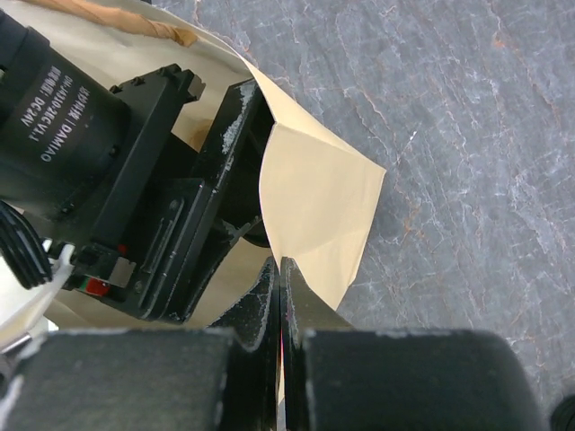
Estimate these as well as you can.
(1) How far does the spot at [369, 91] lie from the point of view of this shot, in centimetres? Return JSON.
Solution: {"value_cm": 43.7}
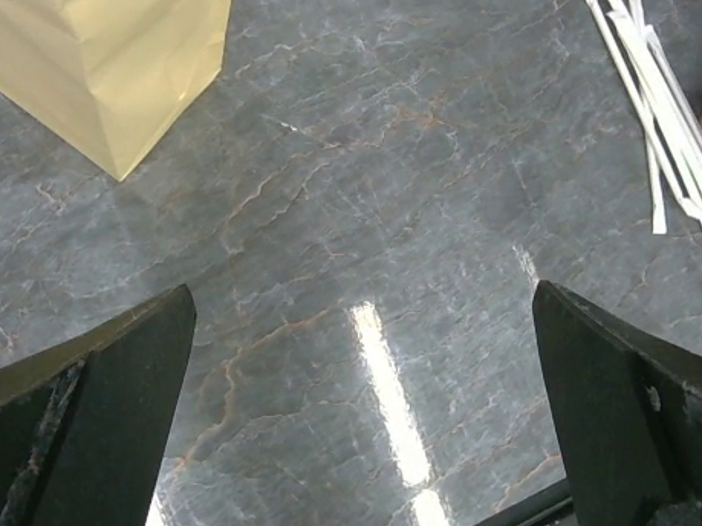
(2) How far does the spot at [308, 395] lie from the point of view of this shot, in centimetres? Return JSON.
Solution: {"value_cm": 42.0}
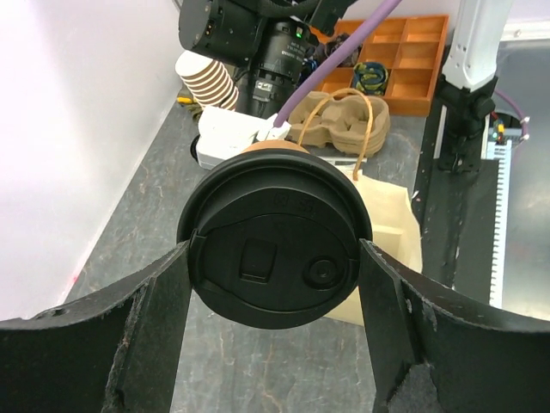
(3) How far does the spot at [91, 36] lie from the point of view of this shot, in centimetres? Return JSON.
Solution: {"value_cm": 76.2}
